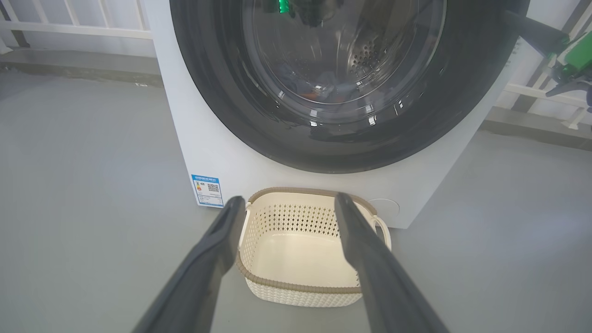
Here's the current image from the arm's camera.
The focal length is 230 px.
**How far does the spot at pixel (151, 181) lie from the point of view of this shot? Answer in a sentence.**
The spot at pixel (151, 181) sits about 0.660 m away.

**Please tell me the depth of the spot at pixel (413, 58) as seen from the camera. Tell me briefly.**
About 0.348 m.

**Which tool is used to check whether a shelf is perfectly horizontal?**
A spirit level

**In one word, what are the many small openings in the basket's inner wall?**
Holes

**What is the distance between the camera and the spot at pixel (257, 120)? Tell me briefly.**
Estimated at 0.382 m.

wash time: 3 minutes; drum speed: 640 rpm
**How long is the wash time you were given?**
The wash time is 3 minutes.

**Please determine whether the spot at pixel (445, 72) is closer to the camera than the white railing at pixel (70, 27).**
yes

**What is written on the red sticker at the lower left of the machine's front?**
The sticker is blue and white, not red.

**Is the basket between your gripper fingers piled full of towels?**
No, the basket looks empty.

